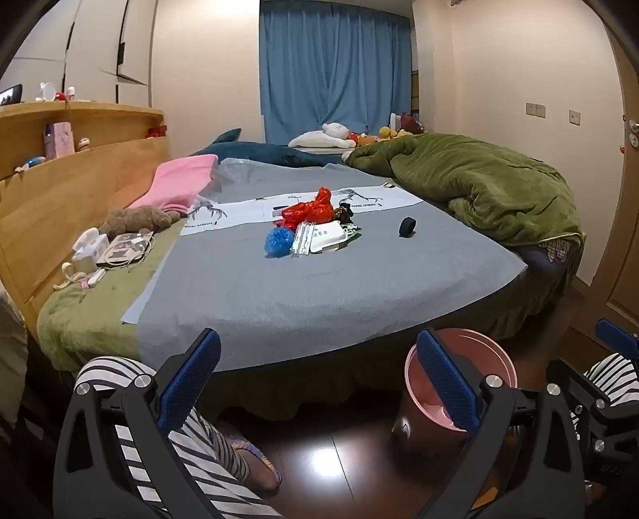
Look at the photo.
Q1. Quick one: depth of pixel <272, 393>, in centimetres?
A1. about 45.2 centimetres

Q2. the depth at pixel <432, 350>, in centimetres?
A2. about 10.0 centimetres

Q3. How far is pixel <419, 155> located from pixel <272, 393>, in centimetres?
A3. about 119.0 centimetres

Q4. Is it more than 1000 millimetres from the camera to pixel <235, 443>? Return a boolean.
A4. false

